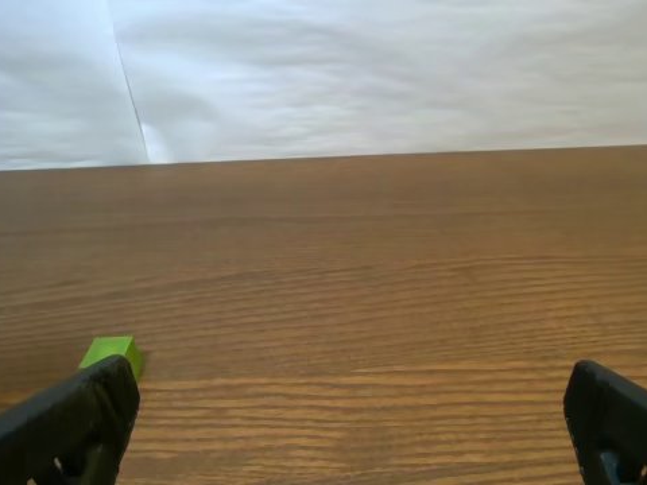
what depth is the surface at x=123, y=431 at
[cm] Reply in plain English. The camera is separated from the surface at x=123, y=431 by 9.5 cm.
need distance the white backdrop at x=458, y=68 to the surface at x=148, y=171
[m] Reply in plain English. distance from the white backdrop at x=458, y=68 to the surface at x=148, y=171 is roughly 0.439 m
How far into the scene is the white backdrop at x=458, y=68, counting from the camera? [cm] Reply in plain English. The camera is separated from the white backdrop at x=458, y=68 by 56.9 cm.
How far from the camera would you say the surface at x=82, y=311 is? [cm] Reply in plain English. The surface at x=82, y=311 lies at roughly 38.4 cm from the camera.
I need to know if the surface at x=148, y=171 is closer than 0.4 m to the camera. no
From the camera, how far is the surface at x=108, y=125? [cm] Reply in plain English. The surface at x=108, y=125 has a depth from the camera of 61.4 cm.
